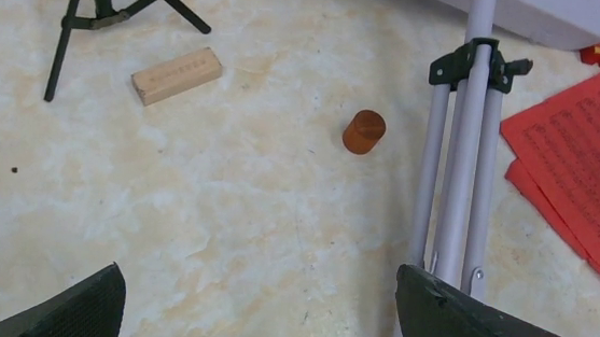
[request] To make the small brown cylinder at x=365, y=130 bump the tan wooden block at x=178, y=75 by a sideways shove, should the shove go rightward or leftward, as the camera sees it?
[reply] leftward
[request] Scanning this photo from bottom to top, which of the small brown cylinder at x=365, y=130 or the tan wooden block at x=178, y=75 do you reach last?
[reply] the tan wooden block
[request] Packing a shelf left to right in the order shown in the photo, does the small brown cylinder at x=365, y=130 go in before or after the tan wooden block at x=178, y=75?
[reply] after
